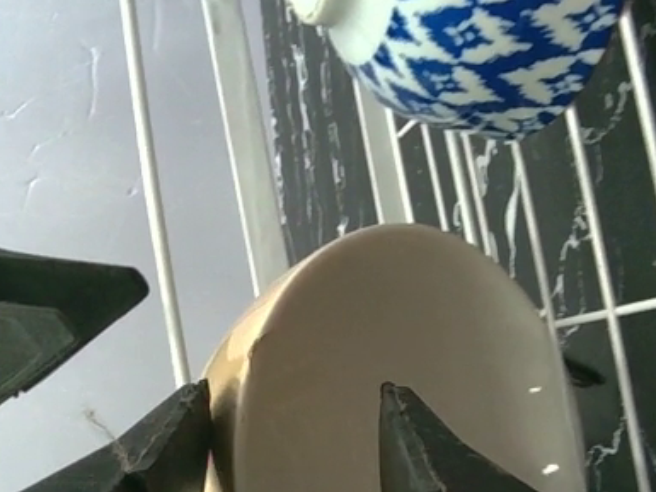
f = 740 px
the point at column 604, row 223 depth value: 25.0 centimetres
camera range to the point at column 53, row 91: 62.5 centimetres
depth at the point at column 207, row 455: 13.5 centimetres
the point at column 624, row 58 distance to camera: 23.3 centimetres
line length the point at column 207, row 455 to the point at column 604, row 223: 16.9 centimetres
